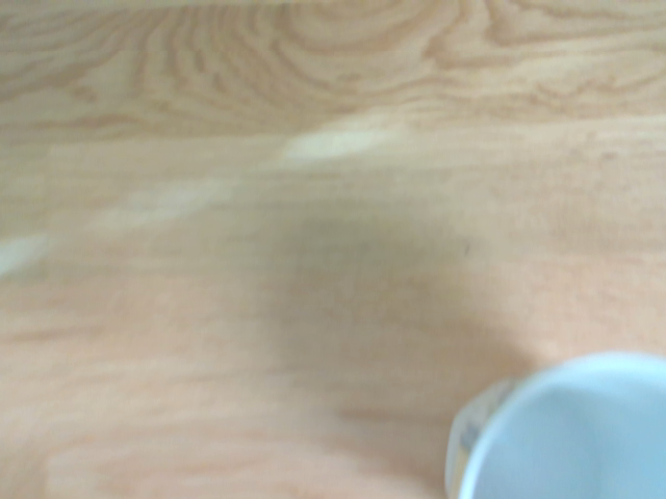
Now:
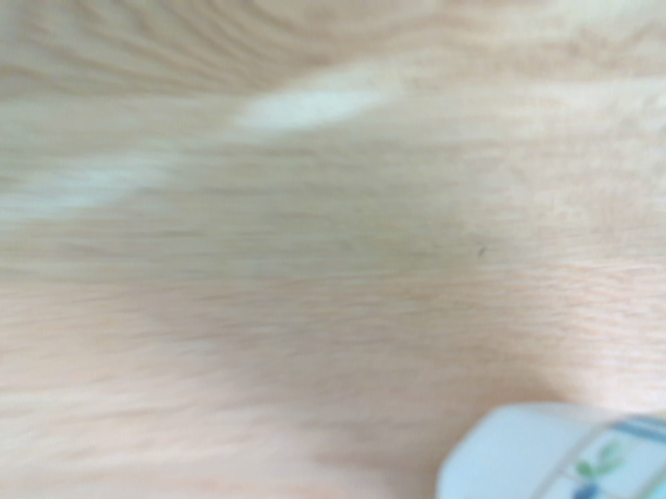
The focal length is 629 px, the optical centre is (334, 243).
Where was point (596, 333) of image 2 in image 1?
[556, 311]
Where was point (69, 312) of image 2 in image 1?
[158, 296]
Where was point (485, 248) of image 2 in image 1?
[470, 248]
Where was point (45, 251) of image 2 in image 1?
[140, 250]
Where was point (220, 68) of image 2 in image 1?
[271, 115]
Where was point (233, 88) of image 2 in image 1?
[280, 130]
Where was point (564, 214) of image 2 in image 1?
[529, 222]
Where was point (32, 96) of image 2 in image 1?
[133, 136]
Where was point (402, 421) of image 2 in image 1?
[408, 379]
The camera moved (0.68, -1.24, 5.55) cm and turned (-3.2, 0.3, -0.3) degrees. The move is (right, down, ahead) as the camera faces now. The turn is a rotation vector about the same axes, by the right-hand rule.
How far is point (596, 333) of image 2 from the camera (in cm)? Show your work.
Same point in image 1: (556, 311)
Lens distortion: small
Without the rotation = (556, 311) rotated by (3.2, -0.3, 0.3) degrees = (551, 277)
Parallax in y = 277 - 333 = -56 px
Pixels from centre = 277 - 243 = 34 px
Depth = (focal length * move down - pixels from centre * move ahead) / parallax = (629 * (-1.24) - 34 * 5.55) / (-56) = (-779.96 - 188.7) / (-56) = -968.66 / (-56) = 17.3 cm
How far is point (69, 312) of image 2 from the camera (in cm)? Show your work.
Same point in image 1: (158, 296)
Lens distortion: small
Without the rotation = (158, 296) rotated by (3.2, -0.3, 0.3) degrees = (155, 260)
Parallax in x = 155 - 69 = 86 px
Pixels from centre = 155 - 334 = -179 px
Depth = (focal length * move right - pixels from centre * move ahead) / parallax = (629 * 0.68 - (-179) * 5.55) / 86 = (427.72 - (-993.45)) / 86 = 1421.17 / 86 = 16.5 cm
